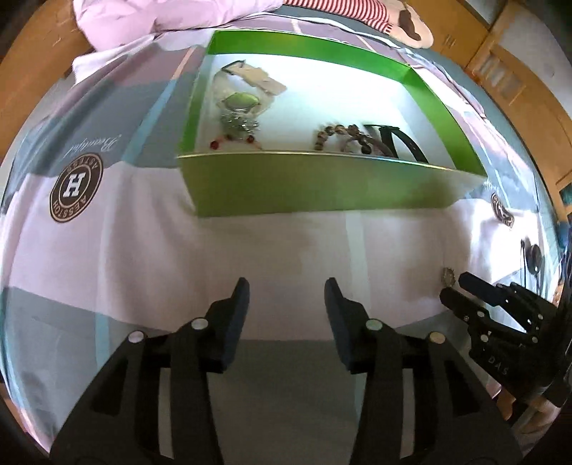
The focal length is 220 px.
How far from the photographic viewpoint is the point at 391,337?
0.067 m

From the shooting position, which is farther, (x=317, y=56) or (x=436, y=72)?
(x=436, y=72)

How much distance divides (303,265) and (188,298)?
3.39 inches

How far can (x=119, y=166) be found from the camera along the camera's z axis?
16.0 centimetres

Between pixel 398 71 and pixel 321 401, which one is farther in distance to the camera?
pixel 398 71

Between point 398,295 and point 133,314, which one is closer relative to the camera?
point 133,314

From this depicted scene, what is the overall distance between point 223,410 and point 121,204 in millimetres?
180

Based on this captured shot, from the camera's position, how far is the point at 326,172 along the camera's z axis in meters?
0.126

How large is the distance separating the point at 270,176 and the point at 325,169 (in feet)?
0.104

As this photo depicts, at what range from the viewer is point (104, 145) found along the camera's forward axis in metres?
0.165

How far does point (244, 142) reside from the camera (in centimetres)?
19.2

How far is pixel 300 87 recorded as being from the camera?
24.6cm

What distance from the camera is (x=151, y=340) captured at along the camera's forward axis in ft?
0.221

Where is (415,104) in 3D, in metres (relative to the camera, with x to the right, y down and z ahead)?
(0.186, -0.175, 0.237)

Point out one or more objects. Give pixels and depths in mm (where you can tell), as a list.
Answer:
- beaded bracelet (339, 130)
- green box (314, 193): 150 mm
- watch (237, 102): 191 mm
- black band (397, 137)

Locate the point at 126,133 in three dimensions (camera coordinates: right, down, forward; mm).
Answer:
(-172, -101, 175)

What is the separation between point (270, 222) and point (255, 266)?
0.036 m

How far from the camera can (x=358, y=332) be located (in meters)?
0.074
